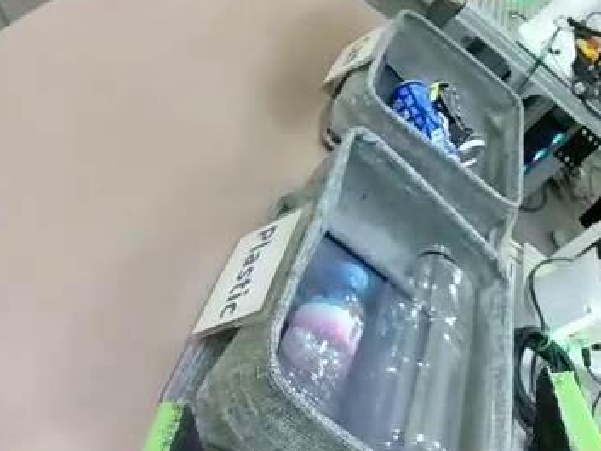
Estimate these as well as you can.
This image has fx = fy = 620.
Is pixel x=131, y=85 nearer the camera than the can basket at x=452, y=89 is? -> yes
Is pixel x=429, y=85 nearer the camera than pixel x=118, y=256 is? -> no
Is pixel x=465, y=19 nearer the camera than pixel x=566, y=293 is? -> no
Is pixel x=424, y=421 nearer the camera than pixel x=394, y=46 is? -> yes
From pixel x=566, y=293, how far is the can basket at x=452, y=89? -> approximately 14.2 in
